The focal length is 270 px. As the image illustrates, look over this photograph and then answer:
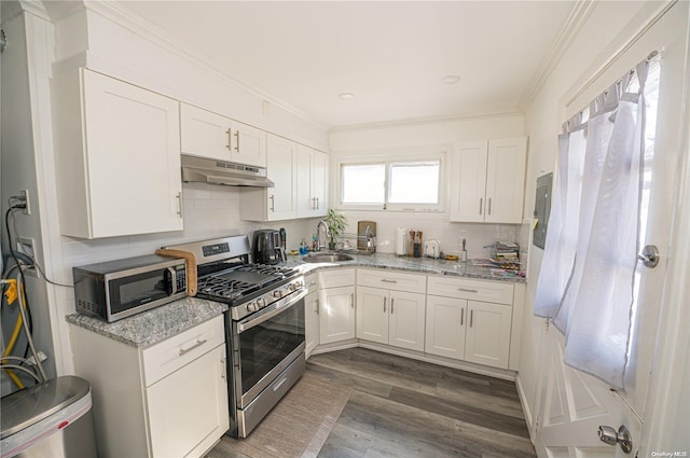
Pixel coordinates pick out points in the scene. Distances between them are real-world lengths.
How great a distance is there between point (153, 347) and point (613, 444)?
5.97ft

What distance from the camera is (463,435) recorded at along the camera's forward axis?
1851 mm

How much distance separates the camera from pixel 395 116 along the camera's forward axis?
313cm

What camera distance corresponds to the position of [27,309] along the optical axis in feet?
5.01

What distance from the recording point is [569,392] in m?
1.28

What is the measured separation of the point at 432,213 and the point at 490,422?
6.69 ft

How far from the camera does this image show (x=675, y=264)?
65cm

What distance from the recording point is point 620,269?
84 cm

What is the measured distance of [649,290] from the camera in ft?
2.44

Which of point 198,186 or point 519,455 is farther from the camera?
point 198,186

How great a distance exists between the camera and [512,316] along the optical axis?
2381 millimetres

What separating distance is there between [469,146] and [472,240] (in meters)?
1.04

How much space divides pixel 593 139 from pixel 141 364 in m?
2.17

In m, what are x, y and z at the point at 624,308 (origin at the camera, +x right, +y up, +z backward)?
(0.87, -0.25, -0.84)

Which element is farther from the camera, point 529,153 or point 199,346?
point 529,153

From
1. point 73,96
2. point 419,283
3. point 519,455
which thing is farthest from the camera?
point 419,283

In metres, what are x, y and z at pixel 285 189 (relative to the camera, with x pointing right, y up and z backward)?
(-0.62, 0.42, -2.82)

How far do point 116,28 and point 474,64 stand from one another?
2235 millimetres

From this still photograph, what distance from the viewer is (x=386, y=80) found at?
221 cm

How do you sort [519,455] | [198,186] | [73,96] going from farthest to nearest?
1. [198,186]
2. [519,455]
3. [73,96]

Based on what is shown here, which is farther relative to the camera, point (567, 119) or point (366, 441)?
point (366, 441)

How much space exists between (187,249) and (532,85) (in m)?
3.07

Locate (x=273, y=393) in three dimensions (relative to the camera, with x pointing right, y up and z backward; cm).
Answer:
(-54, -123, -202)
